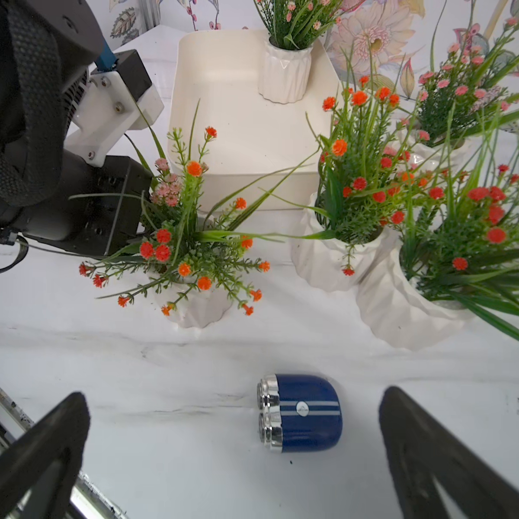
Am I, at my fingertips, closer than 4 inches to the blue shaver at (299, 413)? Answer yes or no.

no

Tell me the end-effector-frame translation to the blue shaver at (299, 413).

right by 2.3 inches, down by 5.5 inches and forward by 4.0 inches

